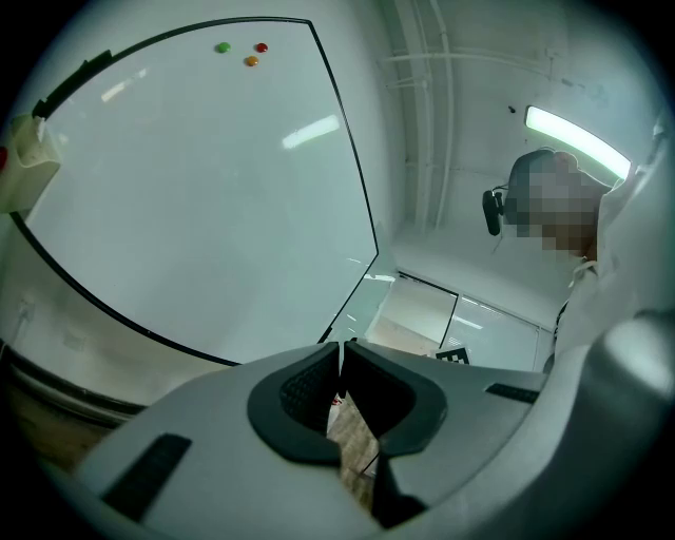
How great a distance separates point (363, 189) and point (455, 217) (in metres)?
2.368

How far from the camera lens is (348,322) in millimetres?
1480

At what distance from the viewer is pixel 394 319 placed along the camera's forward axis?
2.086m

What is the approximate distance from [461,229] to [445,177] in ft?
3.259

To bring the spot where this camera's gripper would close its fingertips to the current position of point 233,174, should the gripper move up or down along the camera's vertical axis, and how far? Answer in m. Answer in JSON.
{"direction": "up", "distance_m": 0.266}

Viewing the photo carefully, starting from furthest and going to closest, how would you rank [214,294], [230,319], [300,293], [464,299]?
[464,299], [300,293], [230,319], [214,294]

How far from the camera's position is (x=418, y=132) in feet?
4.726

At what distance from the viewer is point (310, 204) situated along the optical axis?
506 mm

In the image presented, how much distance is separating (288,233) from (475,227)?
2891 mm

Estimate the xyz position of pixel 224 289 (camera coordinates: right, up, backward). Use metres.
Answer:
(-0.299, -0.060, -0.361)

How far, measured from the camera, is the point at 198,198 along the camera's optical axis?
25.7cm

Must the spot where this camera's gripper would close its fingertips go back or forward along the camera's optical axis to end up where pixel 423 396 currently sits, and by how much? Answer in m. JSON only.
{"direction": "back", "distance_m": 0.062}

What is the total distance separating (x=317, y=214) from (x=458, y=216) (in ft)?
8.683

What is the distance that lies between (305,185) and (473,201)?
2582 millimetres

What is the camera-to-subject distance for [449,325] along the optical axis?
5.418 feet

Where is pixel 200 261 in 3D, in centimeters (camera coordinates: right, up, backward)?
(-31.6, 1.3, -29.8)

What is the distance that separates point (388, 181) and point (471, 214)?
4.916 feet

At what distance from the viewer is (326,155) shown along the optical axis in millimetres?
482

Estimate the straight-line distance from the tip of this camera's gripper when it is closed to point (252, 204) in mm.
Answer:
399

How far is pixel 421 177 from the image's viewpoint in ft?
6.199

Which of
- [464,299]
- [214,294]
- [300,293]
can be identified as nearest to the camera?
[214,294]

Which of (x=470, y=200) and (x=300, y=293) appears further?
(x=470, y=200)

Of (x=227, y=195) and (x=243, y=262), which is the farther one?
(x=243, y=262)

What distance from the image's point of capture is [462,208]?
6.610 feet

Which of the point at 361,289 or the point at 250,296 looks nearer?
the point at 250,296

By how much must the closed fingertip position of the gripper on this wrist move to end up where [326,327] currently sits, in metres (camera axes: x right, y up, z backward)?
(-0.077, -0.282, -0.731)

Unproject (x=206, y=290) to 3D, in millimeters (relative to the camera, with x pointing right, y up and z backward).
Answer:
(-325, -59, -322)
